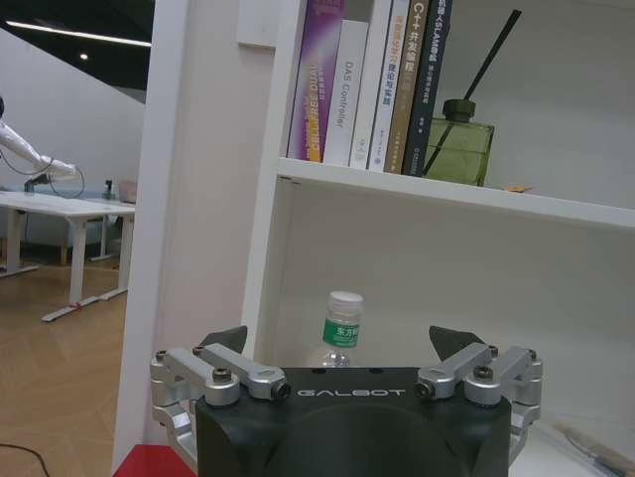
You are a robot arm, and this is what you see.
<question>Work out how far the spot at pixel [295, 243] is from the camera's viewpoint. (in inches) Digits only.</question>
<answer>22.4</answer>
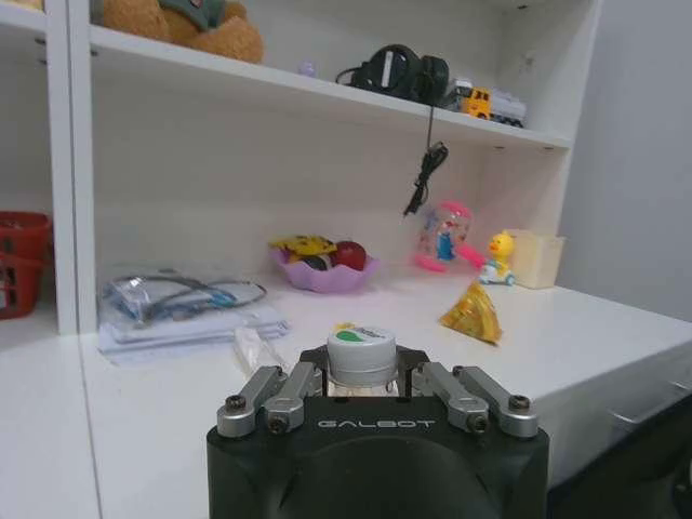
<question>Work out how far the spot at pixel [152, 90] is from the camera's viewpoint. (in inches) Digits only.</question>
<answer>23.3</answer>
